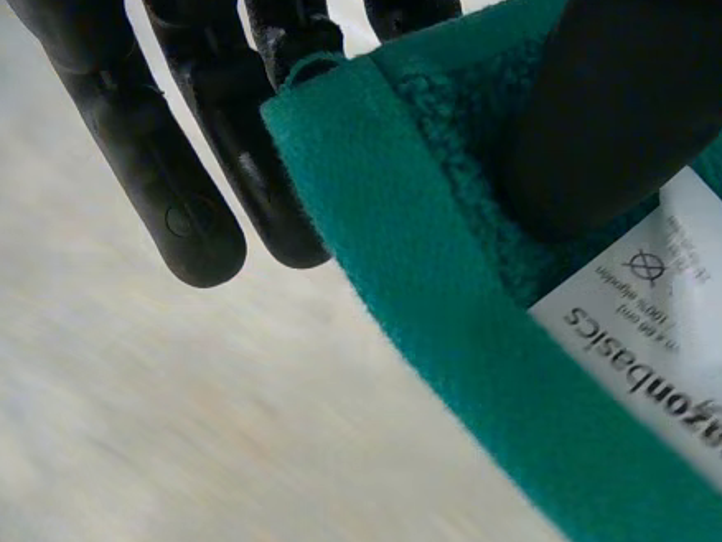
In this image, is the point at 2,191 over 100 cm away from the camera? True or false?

false

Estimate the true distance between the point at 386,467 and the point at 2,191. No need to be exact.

63 cm

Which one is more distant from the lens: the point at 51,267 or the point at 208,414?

the point at 51,267

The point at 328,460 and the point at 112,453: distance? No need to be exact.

23 cm

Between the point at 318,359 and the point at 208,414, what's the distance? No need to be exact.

12 cm

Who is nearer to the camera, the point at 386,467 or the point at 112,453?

the point at 386,467

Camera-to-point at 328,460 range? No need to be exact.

57 cm

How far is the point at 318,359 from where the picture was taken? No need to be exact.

61 cm

